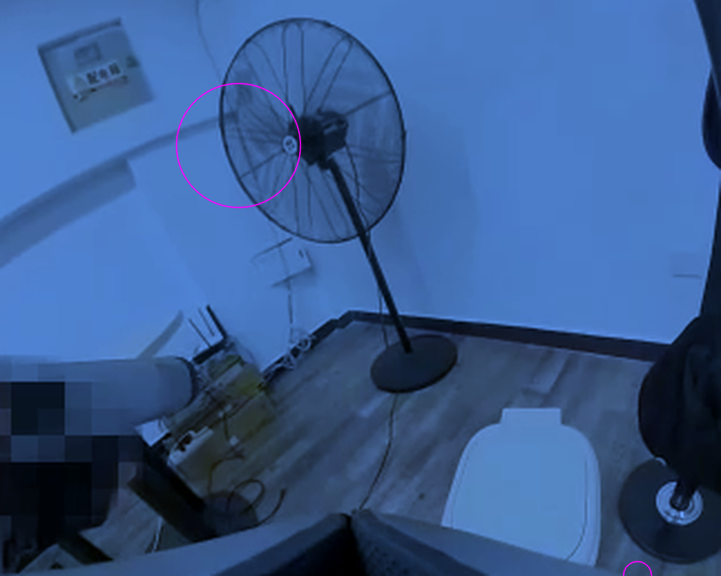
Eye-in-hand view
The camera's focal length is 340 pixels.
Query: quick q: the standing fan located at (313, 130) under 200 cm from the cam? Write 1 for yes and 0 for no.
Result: 1
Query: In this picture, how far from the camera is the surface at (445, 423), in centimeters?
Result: 115.1 cm.
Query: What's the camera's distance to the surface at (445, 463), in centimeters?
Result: 98.7 cm.
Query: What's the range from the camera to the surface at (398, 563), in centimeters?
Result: 7.1 cm.
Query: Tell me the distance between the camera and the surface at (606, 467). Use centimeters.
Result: 73.2 cm.
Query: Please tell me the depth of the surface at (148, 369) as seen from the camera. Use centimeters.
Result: 12.1 cm.
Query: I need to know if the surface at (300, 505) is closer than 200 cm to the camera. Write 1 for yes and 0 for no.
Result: 1
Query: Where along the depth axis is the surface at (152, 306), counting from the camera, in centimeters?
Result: 168.7 cm.
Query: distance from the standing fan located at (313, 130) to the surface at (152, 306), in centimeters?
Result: 127.7 cm.
